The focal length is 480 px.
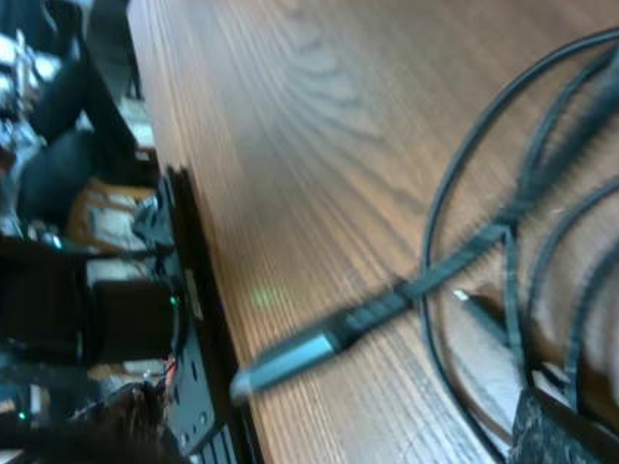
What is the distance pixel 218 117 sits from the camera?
1.387 ft

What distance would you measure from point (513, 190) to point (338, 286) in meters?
0.115

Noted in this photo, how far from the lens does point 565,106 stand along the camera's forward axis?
16.5 centimetres

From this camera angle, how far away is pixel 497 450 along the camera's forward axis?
17.5 cm

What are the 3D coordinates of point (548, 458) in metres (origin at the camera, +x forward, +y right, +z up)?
(0.077, 0.040, -0.038)

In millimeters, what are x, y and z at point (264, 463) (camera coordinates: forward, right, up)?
(310, -29, -150)

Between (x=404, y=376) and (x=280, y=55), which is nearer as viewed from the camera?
(x=404, y=376)

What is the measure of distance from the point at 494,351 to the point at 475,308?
0.018 meters

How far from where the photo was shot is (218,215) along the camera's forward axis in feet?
1.327

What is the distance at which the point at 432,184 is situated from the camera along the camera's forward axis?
21.3 cm

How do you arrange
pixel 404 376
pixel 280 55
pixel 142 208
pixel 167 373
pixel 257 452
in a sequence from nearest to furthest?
pixel 404 376 < pixel 257 452 < pixel 280 55 < pixel 167 373 < pixel 142 208

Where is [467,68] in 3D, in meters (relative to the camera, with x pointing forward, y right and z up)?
(0.202, 0.069, 0.071)

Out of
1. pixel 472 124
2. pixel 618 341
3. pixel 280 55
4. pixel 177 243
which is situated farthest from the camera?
pixel 177 243

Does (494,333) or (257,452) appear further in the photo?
(257,452)

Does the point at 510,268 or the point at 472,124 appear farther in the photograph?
the point at 472,124

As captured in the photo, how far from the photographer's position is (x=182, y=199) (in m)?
0.444

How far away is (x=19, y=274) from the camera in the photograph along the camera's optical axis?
0.974ft

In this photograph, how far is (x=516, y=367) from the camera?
0.171 m

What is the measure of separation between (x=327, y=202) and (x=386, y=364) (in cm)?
9.9

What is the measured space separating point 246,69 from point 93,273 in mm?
191

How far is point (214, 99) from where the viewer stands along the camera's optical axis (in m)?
0.433

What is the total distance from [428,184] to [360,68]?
0.089m

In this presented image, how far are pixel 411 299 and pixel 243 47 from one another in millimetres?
270
